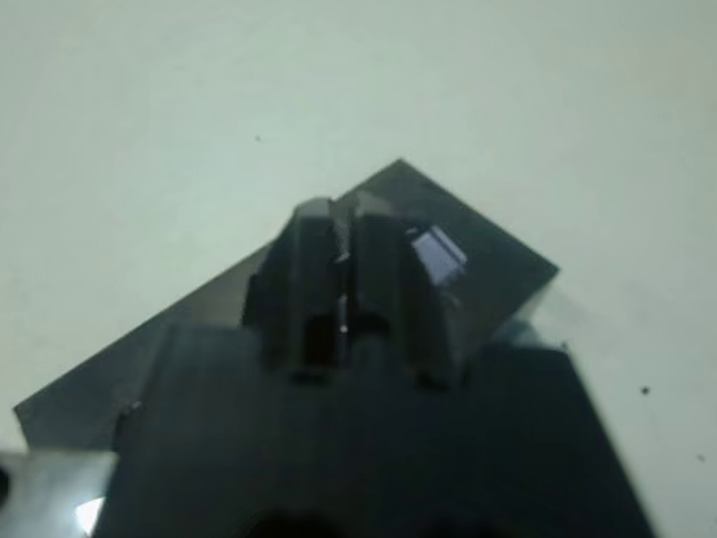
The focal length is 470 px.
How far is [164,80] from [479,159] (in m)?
0.100

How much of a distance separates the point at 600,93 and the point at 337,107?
80 millimetres

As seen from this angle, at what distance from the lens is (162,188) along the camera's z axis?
0.398 ft

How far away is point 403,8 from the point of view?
6.54 inches

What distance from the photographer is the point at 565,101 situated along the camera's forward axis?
0.143 meters

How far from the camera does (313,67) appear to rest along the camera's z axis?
14.9 cm

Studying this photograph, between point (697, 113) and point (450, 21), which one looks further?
point (450, 21)

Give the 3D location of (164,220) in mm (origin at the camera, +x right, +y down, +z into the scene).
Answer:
(-49, -12, 116)

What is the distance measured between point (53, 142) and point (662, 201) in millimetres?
167

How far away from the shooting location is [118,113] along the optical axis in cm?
13.6

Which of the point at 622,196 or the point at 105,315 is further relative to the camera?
the point at 622,196

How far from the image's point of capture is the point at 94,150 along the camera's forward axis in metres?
0.128

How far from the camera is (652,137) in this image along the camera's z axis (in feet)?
0.446

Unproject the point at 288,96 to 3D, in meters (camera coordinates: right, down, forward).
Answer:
(-0.021, -0.053, 0.141)

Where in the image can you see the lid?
(490,265)

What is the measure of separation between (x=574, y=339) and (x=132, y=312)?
0.318ft

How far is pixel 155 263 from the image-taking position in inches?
4.33

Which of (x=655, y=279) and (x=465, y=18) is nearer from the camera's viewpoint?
(x=655, y=279)
